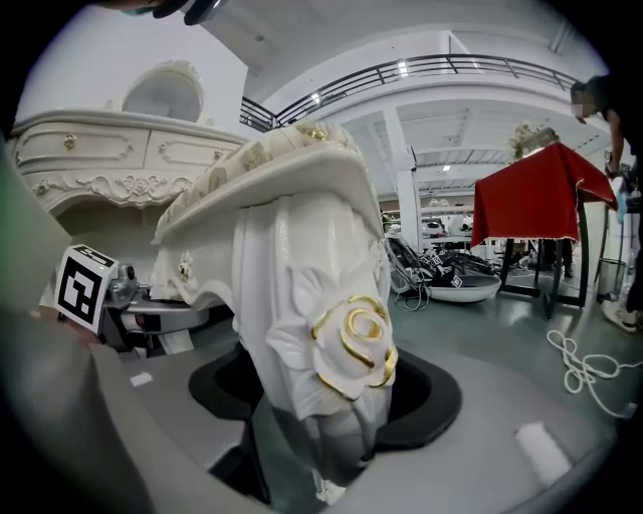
Prompt: Ranking the spot at (211, 148) and the spot at (427, 292) by distance from the camera, which comes out farther?
A) the spot at (211, 148)
B) the spot at (427, 292)
Response: B) the spot at (427, 292)

Prompt: Ranking the spot at (412, 189) and the spot at (410, 335) by distance from the camera, which comes out farther?
A) the spot at (410, 335)
B) the spot at (412, 189)
Response: B) the spot at (412, 189)

Prompt: Ranking the spot at (195, 319) and the spot at (227, 145) by distance from the camera, which comes out farther?
A) the spot at (227, 145)
B) the spot at (195, 319)
Response: A) the spot at (227, 145)

Prompt: Please report the distance between the lens and the spot at (394, 305).
A) 46.8 inches
B) 30.3 inches
C) 19.6 inches
D) 12.7 inches
Response: B) 30.3 inches

